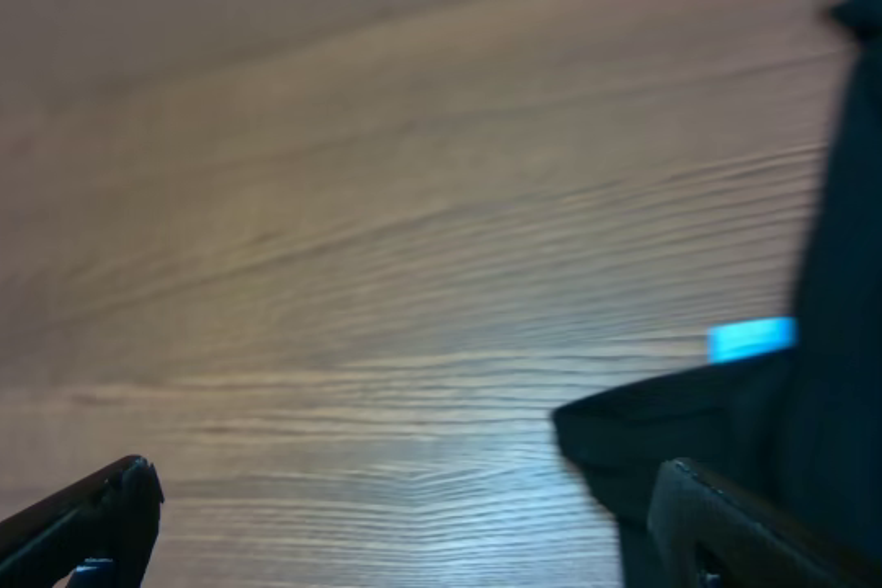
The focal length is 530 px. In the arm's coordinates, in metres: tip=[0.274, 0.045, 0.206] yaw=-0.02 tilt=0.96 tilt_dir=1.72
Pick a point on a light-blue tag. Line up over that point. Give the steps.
Light-blue tag: pixel (753, 337)
Going straight down, the gripper lands at: (504, 554)
Gap right in the picture ≈ 0.147 m
Gap up in the picture ≈ 0.106 m
Picture right, in the arm's axes = (cos(yaw), sin(yaw)) = (cos(-0.02), sin(-0.02)) = (1.000, -0.020)
Picture up, in the arm's axes = (-sin(yaw), cos(yaw)) = (0.020, 1.000)
Move = gap right × picture right + gap up × picture up = 0.147 × (1.000, -0.020) + 0.106 × (0.020, 1.000) = (0.149, 0.103) m
Target = tip + move = (0.274, 0.045) + (0.149, 0.103) = (0.423, 0.148) m
Length of the move = √(0.149² + 0.103²) = 0.181 m
Already lined up (within 0.02 m)? 0.181 ≥ 0.02, so no
